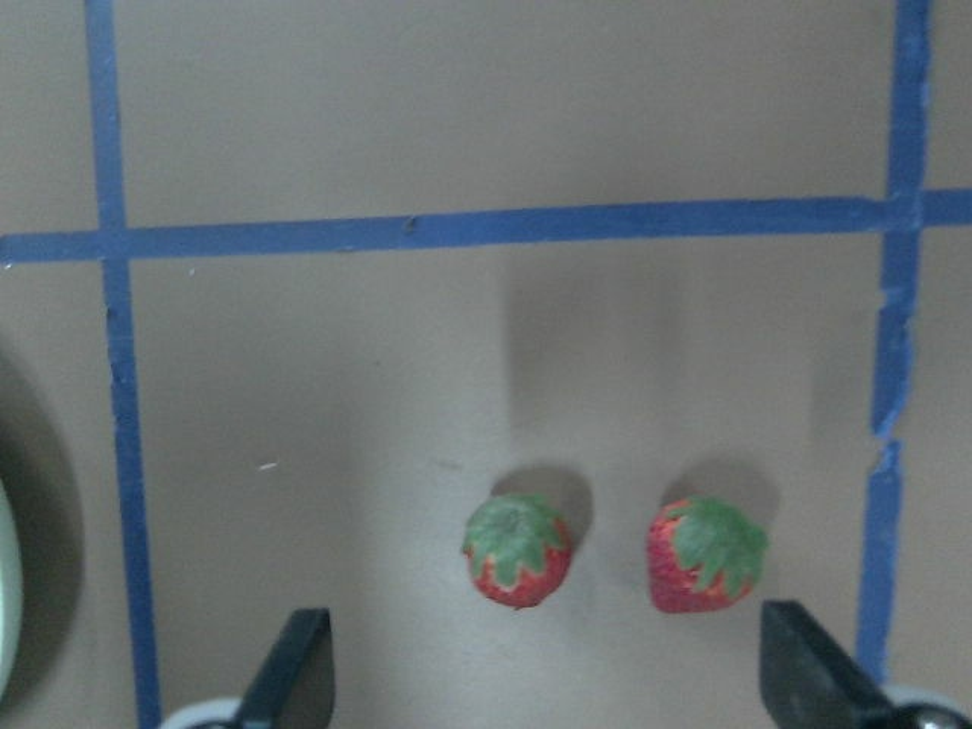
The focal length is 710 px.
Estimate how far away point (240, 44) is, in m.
0.21
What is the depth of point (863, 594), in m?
0.21
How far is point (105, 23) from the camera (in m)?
0.22
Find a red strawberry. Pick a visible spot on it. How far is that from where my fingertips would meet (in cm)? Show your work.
Where the fingertips would meet: at (542, 620), depth: about 16.0 cm
Red strawberry: at (706, 550), depth: about 18.4 cm
Forward = object depth - fingertip depth = 18.4 - 16.0 = 2.4 cm
Right of the fingertips: about 4.5 cm
Down from the fingertips: about -1.0 cm
Total distance = sqrt(forward^2 + right^2 + down^2) = sqrt(2.4^2 + 4.5^2 + (-1.0)^2) = 5.2 cm
